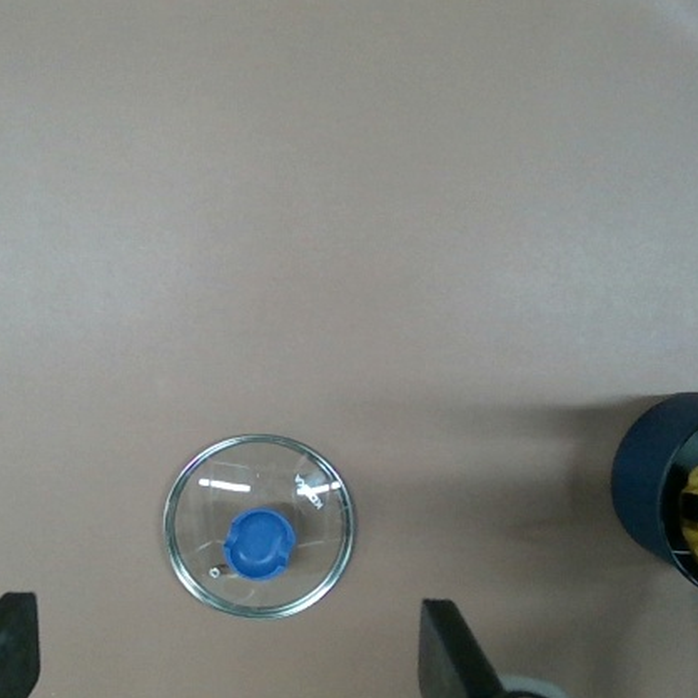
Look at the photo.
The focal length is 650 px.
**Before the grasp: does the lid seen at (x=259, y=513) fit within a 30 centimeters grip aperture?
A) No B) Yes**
B

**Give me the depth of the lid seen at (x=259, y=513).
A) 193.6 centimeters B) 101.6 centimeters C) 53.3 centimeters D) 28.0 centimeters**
C

